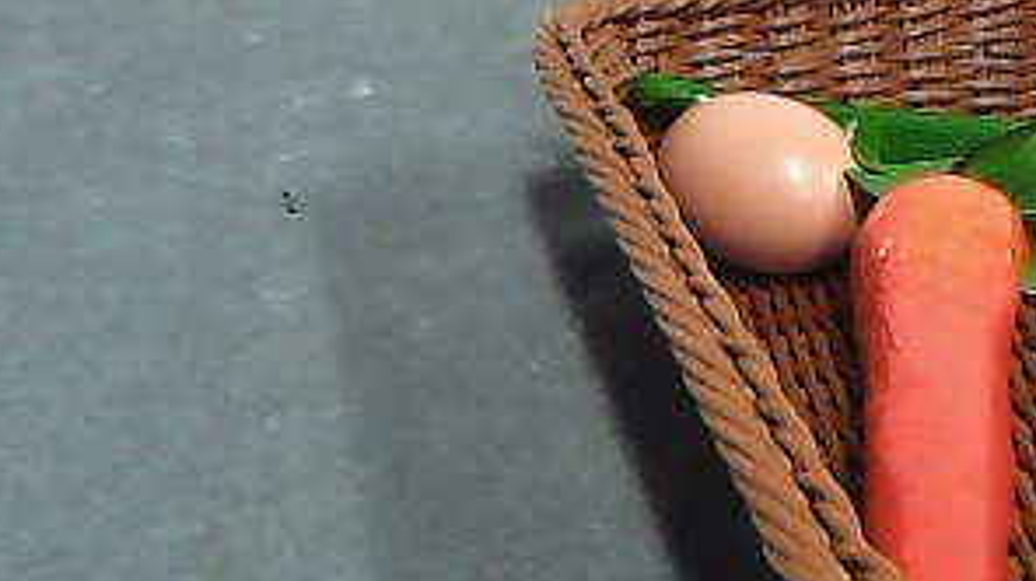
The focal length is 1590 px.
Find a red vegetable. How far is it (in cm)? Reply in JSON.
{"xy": [946, 236], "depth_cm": 34.8}
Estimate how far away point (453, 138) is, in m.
0.520
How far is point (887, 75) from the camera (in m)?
0.466
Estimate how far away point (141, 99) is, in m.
0.549
